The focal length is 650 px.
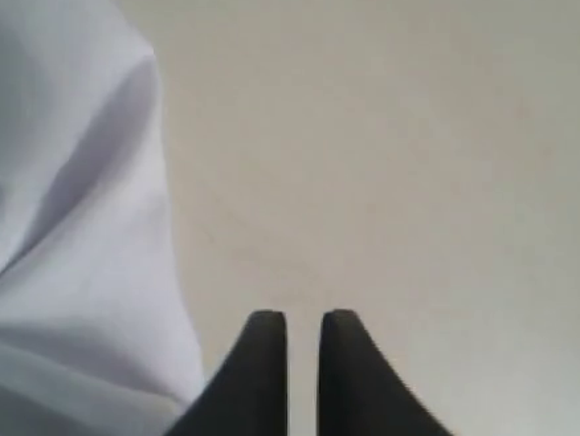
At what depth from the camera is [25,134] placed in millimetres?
169

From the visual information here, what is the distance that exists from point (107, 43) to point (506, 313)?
153 millimetres

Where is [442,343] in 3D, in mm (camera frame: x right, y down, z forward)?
(50, 41, 216)

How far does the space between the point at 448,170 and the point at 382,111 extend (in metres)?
0.030

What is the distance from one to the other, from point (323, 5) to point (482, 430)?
148 mm

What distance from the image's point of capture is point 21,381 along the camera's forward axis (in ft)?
0.586

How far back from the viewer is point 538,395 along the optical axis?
0.229 m

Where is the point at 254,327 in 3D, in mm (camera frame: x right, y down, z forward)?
(-6, 18, 108)

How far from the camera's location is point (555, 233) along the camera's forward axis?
22.5cm

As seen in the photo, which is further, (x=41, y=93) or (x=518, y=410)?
(x=518, y=410)

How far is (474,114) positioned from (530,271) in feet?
0.189

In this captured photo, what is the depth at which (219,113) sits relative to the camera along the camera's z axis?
0.184 metres

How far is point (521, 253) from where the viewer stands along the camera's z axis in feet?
0.726

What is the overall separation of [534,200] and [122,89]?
0.139 meters

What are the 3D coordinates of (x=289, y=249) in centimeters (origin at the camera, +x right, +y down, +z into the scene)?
(0.0, 1.0, 19.7)

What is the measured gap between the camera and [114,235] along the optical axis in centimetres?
17.9

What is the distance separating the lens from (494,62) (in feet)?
0.688

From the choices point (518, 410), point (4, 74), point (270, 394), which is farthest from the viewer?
point (518, 410)

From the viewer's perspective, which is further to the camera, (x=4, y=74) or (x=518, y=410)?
(x=518, y=410)

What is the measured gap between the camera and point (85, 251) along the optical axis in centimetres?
17.6

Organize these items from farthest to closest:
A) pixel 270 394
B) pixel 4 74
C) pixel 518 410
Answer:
pixel 518 410 > pixel 4 74 > pixel 270 394

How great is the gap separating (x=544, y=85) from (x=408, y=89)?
0.052 metres

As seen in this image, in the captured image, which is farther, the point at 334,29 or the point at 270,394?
the point at 334,29
